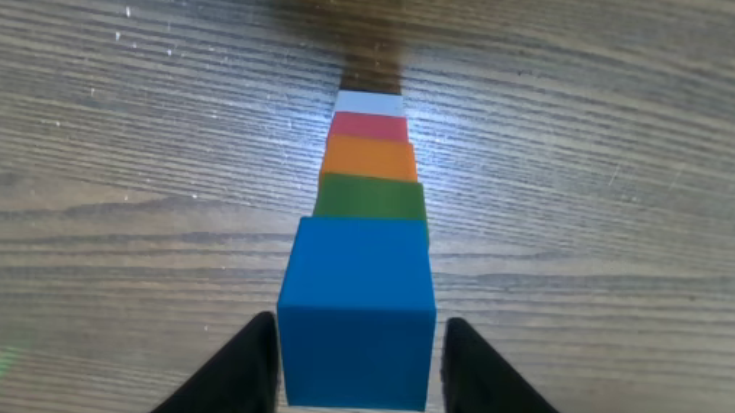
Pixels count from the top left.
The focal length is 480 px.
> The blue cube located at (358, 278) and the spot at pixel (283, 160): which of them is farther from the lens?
The spot at pixel (283, 160).
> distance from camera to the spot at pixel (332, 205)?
~4.4 in.
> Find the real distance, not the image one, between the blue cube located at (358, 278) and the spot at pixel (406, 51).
~4.8 in.
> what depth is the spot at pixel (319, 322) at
~3.1 in.
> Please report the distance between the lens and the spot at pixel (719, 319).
~9.6 in.
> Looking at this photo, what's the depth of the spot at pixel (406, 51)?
~7.1 in.
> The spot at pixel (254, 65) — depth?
~7.3 in.
